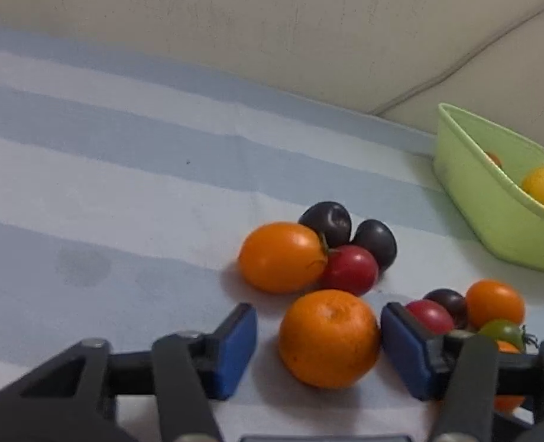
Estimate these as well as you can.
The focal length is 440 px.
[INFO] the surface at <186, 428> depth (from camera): 6.6 centimeters.
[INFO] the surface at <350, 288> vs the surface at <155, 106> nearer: The surface at <350, 288>.
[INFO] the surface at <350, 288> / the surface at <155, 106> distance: 18.3 centimeters.
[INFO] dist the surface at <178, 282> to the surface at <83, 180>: 7.5 centimeters.
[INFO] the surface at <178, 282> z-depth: 17.7 centimeters.
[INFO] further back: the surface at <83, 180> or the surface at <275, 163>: The surface at <275, 163>.
